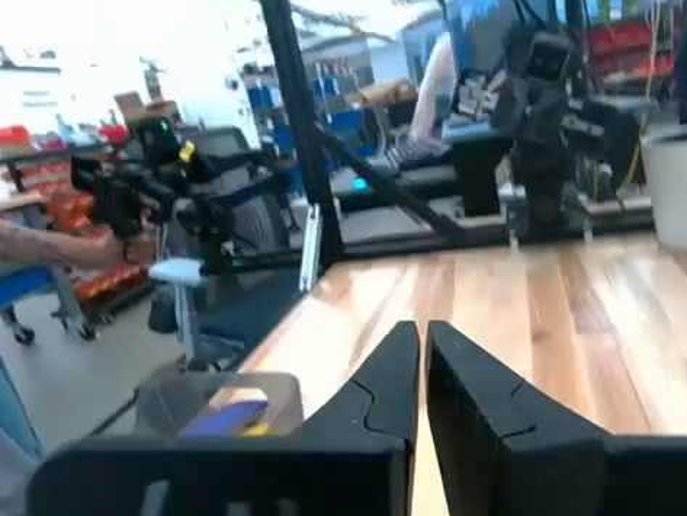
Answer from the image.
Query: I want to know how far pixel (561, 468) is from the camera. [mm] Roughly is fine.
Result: 43 millimetres
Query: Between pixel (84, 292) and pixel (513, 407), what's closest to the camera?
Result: Pixel (513, 407)
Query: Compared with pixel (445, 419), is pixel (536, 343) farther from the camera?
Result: Yes
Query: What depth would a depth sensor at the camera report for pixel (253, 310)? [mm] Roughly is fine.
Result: 1545 millimetres
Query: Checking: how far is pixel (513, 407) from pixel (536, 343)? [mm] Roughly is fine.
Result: 428 millimetres
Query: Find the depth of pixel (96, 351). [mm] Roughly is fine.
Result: 3040 millimetres
